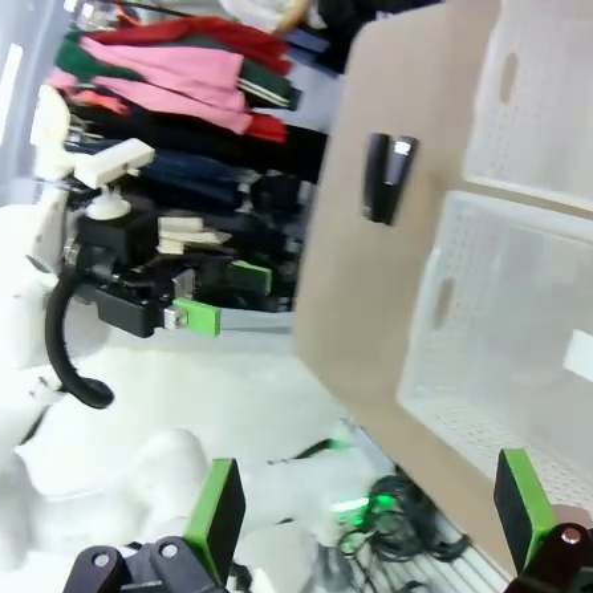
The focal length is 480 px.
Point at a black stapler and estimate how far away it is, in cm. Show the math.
Pixel: (388, 177)
Edges: (365, 173), (407, 183)
Span in the image = √((407 − 365)² + (183 − 173)²) = 43 px
Actual span ≈ 5.6 cm
Distance from the camera = focal length × actual span ÷ span in the image = 480 × 5.6 ÷ 43 = 62.5 cm
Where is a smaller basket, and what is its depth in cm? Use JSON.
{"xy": [494, 147], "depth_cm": 40.1}
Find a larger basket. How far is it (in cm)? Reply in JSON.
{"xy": [467, 399], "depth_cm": 48.8}
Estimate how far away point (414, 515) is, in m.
0.727
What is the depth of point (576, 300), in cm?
38.7
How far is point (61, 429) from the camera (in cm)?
162.2
